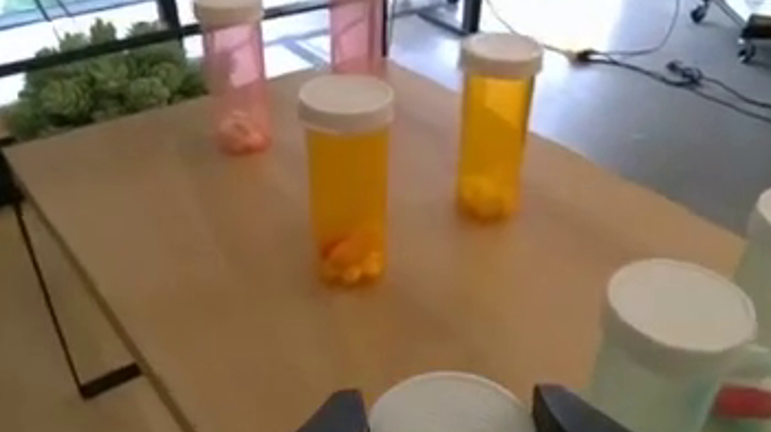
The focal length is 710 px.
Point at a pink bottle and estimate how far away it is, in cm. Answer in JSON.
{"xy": [230, 5], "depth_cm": 26.0}
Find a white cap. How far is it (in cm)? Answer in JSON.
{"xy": [450, 424], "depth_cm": 10.2}
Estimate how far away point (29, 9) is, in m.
3.36
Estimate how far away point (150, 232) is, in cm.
25.0
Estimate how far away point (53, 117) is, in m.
0.41
